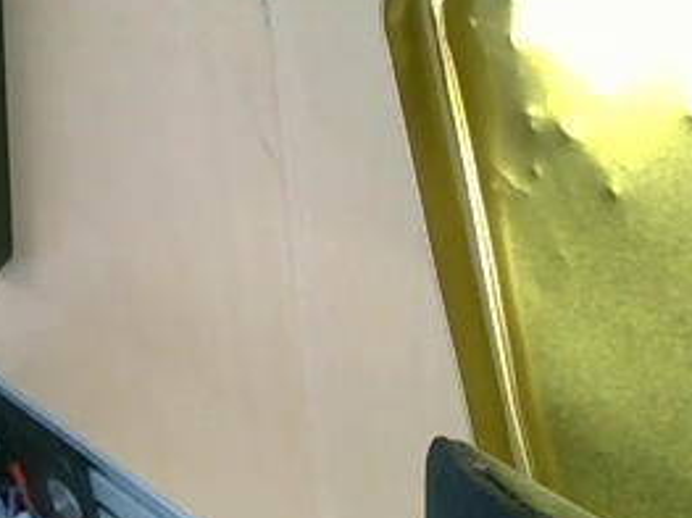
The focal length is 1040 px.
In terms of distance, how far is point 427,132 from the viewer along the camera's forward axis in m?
0.27

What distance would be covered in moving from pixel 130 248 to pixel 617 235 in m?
0.22

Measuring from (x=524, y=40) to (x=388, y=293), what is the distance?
9.5 cm

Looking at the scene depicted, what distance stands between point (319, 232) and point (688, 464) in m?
0.12

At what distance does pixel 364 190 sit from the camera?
12.10 inches

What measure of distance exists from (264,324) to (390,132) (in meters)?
0.11

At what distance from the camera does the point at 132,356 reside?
0.45 m

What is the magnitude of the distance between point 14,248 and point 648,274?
329 mm

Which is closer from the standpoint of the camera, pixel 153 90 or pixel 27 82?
pixel 153 90

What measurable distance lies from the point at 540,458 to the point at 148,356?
0.20 m

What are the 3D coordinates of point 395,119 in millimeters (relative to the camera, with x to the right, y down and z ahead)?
(12, -37, 288)

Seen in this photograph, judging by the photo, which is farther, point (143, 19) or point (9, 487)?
point (9, 487)

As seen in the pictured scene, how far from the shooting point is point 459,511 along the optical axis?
0.13m

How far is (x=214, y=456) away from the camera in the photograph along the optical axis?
1.440 feet

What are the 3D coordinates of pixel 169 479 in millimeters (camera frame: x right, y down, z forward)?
(-83, 104, 480)

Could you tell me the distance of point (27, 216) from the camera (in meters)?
0.47

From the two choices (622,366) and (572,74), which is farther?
(622,366)

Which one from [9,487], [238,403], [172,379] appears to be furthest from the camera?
[9,487]

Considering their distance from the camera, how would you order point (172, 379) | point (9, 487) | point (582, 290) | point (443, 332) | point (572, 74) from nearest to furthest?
point (572, 74), point (582, 290), point (443, 332), point (172, 379), point (9, 487)

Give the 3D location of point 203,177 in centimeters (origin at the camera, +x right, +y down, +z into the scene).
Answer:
(-4.9, -2.8, 35.8)

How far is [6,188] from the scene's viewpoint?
459 millimetres

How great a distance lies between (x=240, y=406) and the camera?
1.327 ft

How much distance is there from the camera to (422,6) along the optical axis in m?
0.26
